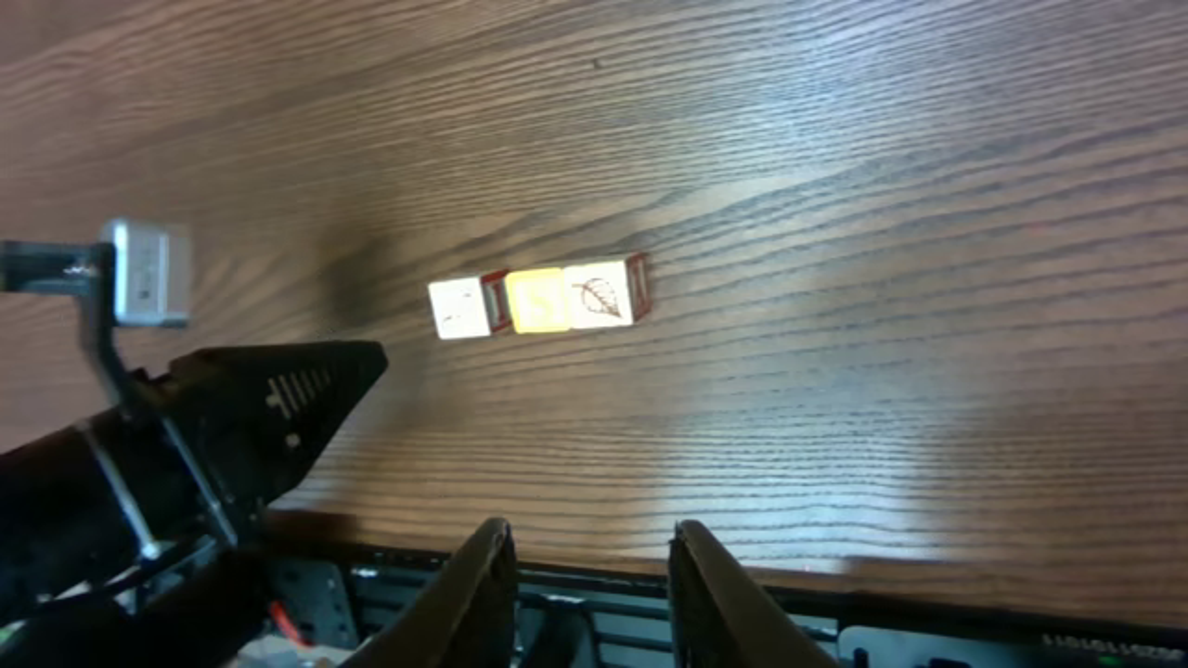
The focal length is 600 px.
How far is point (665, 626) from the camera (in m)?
0.319
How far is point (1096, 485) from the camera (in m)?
0.243
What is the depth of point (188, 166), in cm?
39.5
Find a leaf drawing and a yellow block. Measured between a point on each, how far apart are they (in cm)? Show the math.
Leaf drawing: at (600, 303), depth ~ 27.4 cm
Yellow block: at (539, 284), depth ~ 28.2 cm
Difference across the image ~ 3.0 cm
Depth difference = 28.2 - 27.4 = 0.8 cm
Straight-line distance = sqrt(difference across the image**2 + depth difference**2) = sqrt(3.0**2 + 0.8**2) = 3.1 cm
